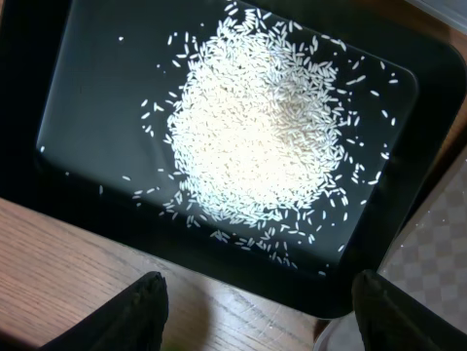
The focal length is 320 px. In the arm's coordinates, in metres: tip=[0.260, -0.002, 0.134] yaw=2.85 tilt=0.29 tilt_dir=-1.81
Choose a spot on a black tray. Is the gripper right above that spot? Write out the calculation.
Black tray: at (100, 149)
Spot straight below the gripper: (258, 191)
Error right in the image ≈ -0.118 m
Error up in the image ≈ 0.028 m
Image right, in the arm's axes = (cos(yaw), sin(yaw)) = (cos(2.85), sin(2.85)) = (-0.958, 0.287)
Image up, in the arm's axes = (-sin(yaw), cos(yaw)) = (-0.287, -0.958)
Move = error right · image right + error up · image up = -0.118 · (-0.958, 0.287) + 0.028 · (-0.287, -0.958) = (0.105, -0.061) m
Goal = tip + move = (0.260, -0.002) + (0.105, -0.061) = (0.365, -0.063) m
Distance to move = √(0.105² + (-0.061)²) = 0.121 m
Lined up (within 0.02 m)? 0.121 ≥ 0.02, so no
